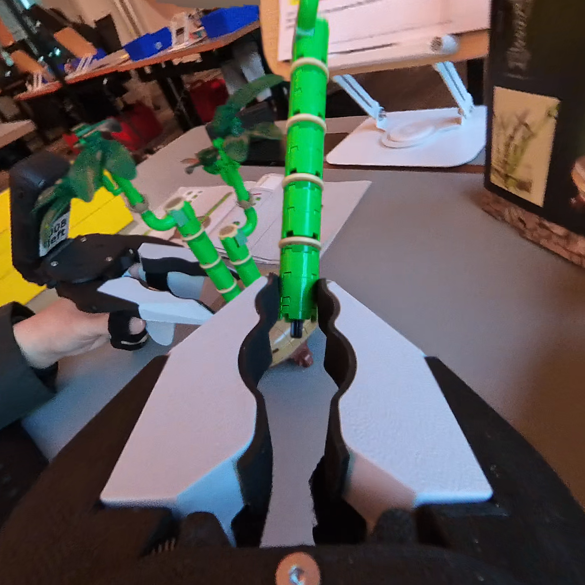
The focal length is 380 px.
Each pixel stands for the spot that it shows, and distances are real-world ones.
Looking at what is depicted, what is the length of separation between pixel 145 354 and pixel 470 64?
2.000m

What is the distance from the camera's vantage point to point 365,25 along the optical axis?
433 mm

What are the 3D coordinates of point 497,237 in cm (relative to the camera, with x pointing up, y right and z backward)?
(5.2, 19.5, -35.9)

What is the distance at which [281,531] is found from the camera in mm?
232

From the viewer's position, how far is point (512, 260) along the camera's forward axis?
13.01 inches

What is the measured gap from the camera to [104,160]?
201mm

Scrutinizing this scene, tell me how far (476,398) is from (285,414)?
0.755ft

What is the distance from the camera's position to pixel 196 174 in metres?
0.759

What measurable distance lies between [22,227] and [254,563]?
13.27 inches

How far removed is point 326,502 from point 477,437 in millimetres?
196

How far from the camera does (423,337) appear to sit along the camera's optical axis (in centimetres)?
30.3

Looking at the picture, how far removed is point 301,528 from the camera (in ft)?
0.751

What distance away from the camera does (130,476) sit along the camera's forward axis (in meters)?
0.066

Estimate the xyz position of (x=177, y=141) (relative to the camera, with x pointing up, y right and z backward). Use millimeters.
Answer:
(369, -282, -973)

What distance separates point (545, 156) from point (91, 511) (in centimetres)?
35.4

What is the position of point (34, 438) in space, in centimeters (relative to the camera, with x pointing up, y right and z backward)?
(-14.1, -24.8, -36.9)

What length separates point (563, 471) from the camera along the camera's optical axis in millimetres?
204
